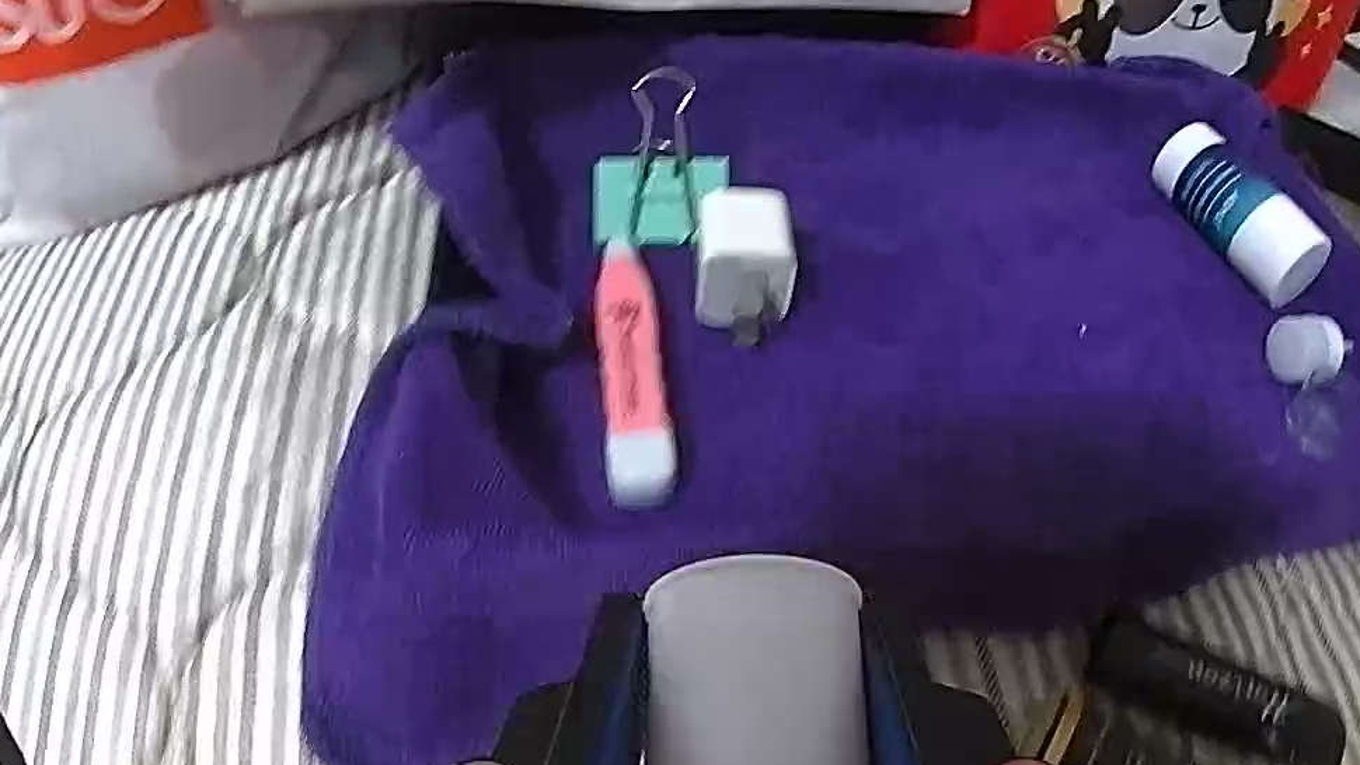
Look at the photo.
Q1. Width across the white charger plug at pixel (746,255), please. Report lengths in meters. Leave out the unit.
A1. 0.027

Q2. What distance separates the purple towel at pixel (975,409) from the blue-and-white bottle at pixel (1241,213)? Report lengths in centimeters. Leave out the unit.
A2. 14.9

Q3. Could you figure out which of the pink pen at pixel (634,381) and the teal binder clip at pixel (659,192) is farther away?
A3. teal binder clip

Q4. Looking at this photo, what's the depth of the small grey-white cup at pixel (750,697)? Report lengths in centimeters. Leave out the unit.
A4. 9.8

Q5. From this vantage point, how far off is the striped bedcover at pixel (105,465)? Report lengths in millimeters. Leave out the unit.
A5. 199

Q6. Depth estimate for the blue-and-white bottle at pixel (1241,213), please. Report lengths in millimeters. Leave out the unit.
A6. 279

